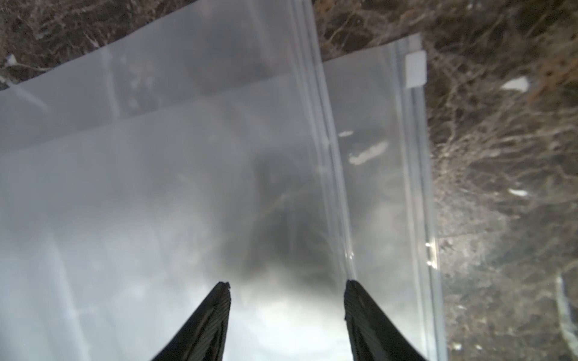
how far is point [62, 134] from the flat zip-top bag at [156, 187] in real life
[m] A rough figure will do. 0.08
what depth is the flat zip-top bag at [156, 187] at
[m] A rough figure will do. 0.12
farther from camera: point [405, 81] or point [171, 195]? point [171, 195]
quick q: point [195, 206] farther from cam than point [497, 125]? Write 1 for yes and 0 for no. 1
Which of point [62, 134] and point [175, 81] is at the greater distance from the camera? point [62, 134]
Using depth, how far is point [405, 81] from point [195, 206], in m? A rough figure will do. 0.12
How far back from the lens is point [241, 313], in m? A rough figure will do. 0.12
